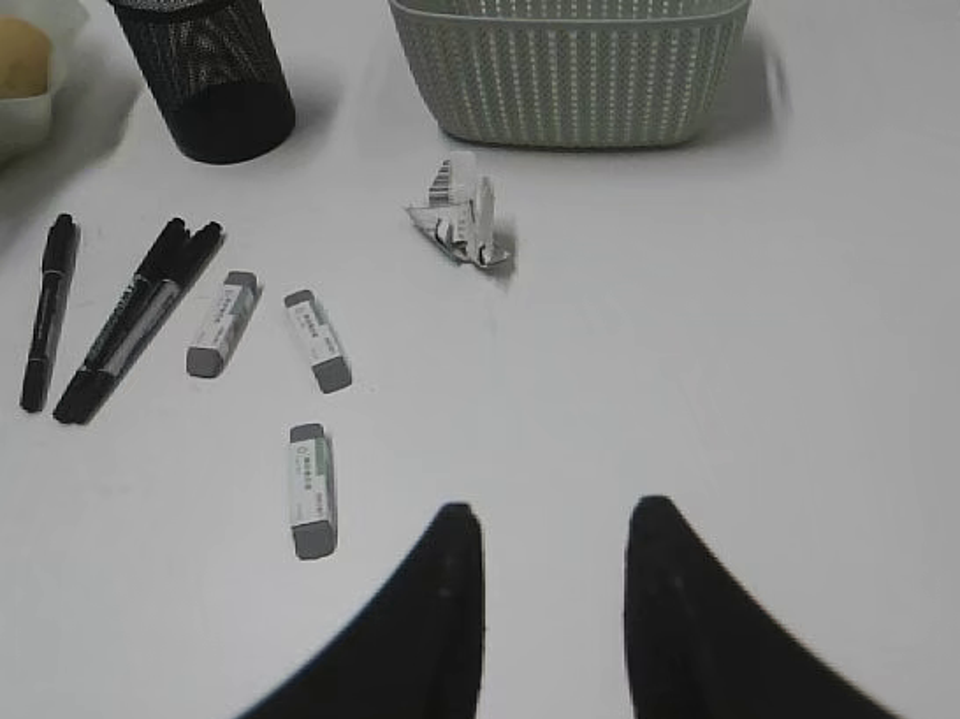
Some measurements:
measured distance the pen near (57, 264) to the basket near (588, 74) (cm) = 29.5
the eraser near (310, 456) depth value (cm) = 37.5
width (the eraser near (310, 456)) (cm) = 1.8
